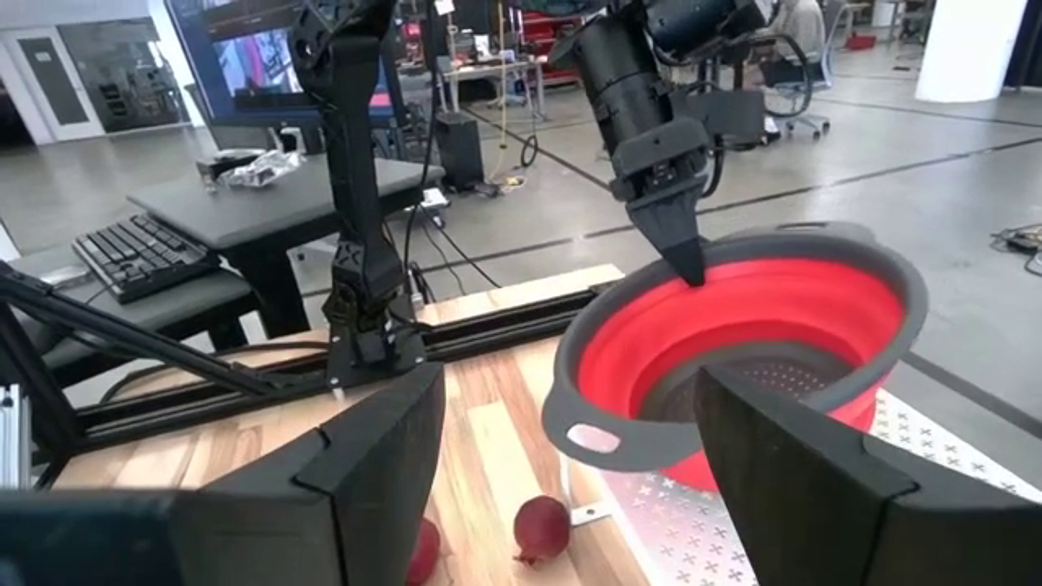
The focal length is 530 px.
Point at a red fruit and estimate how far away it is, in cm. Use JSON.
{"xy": [541, 521], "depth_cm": 42.2}
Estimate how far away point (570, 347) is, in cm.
35.3
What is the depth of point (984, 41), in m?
4.69
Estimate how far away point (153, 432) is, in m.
0.64
